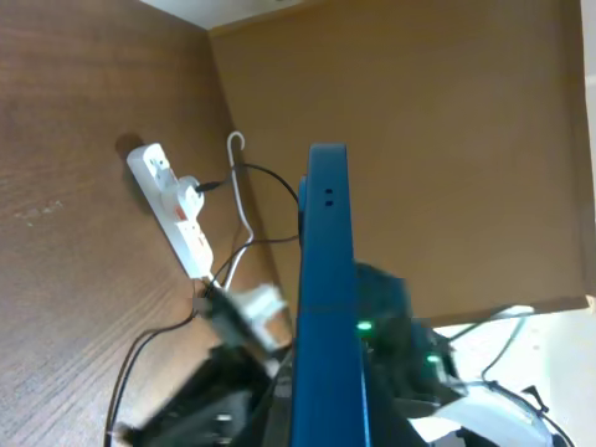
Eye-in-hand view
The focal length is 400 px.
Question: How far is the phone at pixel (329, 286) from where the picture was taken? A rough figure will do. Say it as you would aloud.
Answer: Nine centimetres

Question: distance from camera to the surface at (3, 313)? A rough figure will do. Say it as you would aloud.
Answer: Thirty-three centimetres

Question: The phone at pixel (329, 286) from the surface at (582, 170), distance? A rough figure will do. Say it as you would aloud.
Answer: One hundred three centimetres

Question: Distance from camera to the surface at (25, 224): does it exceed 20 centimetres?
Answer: Yes

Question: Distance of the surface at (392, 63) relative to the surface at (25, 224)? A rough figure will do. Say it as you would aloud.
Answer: Seventy-six centimetres

